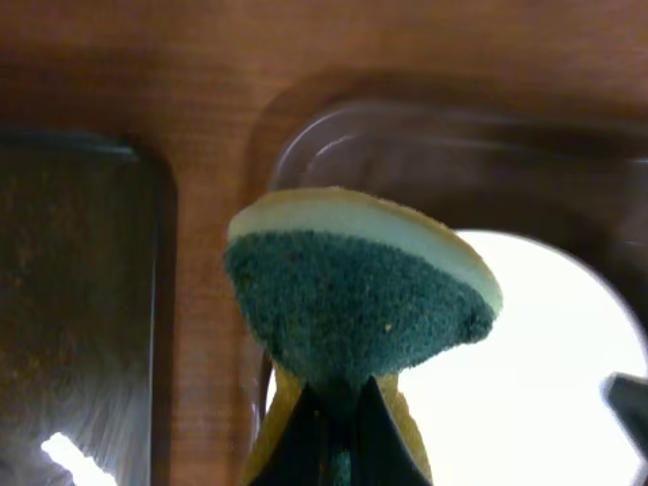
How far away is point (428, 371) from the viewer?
0.230 meters

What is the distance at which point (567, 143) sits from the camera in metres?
0.208

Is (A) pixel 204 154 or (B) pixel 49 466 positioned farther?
(B) pixel 49 466

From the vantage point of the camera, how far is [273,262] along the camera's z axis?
8.0 centimetres

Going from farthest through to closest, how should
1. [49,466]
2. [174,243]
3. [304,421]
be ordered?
[49,466], [174,243], [304,421]

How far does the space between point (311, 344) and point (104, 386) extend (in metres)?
0.208

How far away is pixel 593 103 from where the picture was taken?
0.207 m

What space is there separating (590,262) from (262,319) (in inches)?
7.84

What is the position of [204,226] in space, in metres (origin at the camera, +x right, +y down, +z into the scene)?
(-0.061, -0.009, 0.229)

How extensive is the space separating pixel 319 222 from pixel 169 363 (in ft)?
0.642

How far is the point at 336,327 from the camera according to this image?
0.265 feet

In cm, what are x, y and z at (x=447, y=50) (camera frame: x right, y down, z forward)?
(6.0, -9.3, 20.8)

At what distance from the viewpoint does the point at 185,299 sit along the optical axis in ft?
0.773

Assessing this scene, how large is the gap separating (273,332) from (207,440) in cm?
19.7

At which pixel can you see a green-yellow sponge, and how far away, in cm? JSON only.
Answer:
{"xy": [358, 297], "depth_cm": 7.9}

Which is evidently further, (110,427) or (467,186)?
(110,427)

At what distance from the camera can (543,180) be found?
212mm

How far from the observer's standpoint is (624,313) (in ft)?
0.675
